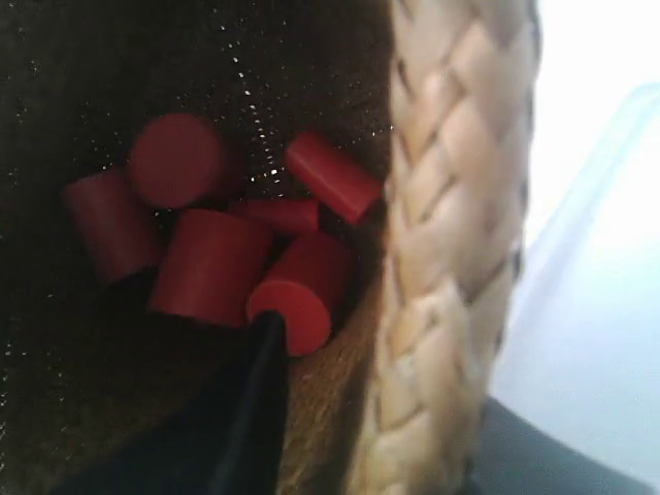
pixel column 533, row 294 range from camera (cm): 32.3
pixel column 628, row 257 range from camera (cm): 32.1
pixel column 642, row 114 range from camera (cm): 35.8
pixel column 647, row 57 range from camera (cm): 37.5
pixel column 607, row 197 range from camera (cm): 34.0
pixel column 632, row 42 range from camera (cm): 38.2
